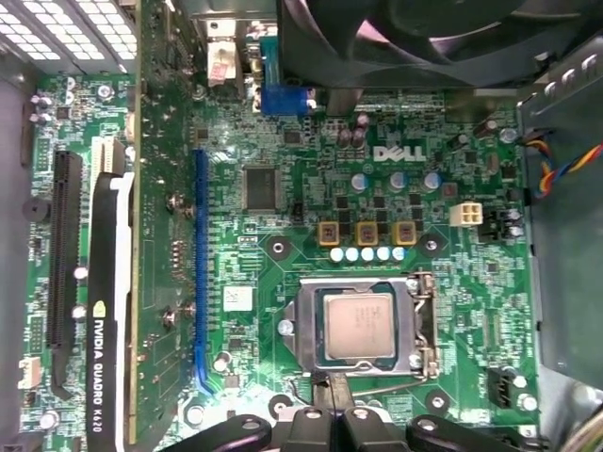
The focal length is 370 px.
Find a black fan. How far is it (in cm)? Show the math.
Location: (337, 42)
Opposite edges: (281, 43), (578, 43)
Size in the image = 578 − 281 = 297 px
Real size ≈ 9.2 cm
Depth = focal length × real size / size in the image = 370 × 9.2 / 297 = 11.5 cm
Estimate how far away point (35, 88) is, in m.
0.184
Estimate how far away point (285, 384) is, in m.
0.176
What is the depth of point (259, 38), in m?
0.160
